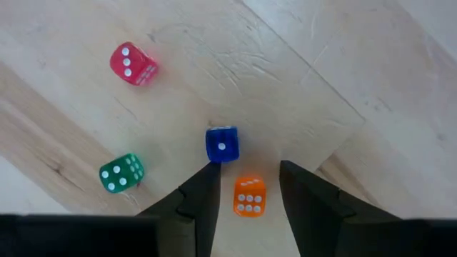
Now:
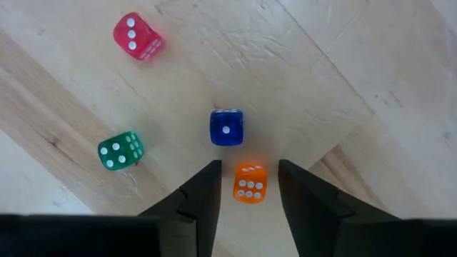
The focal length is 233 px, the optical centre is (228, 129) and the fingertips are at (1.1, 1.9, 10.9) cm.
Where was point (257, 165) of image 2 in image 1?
[255, 178]
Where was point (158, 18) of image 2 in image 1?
[151, 45]
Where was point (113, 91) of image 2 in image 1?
[113, 117]
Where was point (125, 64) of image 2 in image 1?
[122, 90]
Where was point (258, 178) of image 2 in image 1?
[257, 192]
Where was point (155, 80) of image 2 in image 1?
[151, 103]
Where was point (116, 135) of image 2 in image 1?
[117, 159]
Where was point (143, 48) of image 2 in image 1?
[138, 74]
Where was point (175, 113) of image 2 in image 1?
[173, 134]
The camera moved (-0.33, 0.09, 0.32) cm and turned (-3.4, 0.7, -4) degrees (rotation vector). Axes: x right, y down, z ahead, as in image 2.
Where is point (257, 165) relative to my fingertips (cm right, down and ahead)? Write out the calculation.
In image 1: (255, 178)
Lens distortion: small
With the camera's turn undone = (255, 178) rotated by (3.4, -0.7, 4) degrees = (249, 165)
Shift in x = 249 - 257 = -8 px, too small to triangulate
Depth by eye ≈ 11.0 cm
Right of the camera = (x - centre x) * depth / focal length = (257 - 228) * 11.0 / 233 = 1.4 cm
Down from the camera = (y - centre y) * depth / focal length = (165 - 129) * 11.0 / 233 = 1.7 cm
From the fingertips = (right, down, depth) - fingertips = (1.4, 1.7, 11.0) - (1.1, 1.9, 10.9) = (0.3, -0.2, 0.1) cm
Between the fingers? yes
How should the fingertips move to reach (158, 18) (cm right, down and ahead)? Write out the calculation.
In image 1: (151, 45)
Lens distortion: small
With the camera's turn undone = (151, 45) rotated by (3.4, -0.7, 4) degrees = (153, 23)
Shift in x = 153 - 158 = -5 px, too small to triangulate
Depth by eye ≈ 9.9 cm
Right of the camera = (x - centre x) * depth / focal length = (158 - 228) * 9.9 / 233 = -3.0 cm
Down from the camera = (y - centre y) * depth / focal length = (18 - 129) * 9.9 / 233 = -4.7 cm
From the fingertips = (right, down, depth) - fingertips = (-3.0, -4.7, 9.9) - (1.1, 1.9, 10.9) = (-4.1, -6.6, -1.0) cm
Between the fingers? no
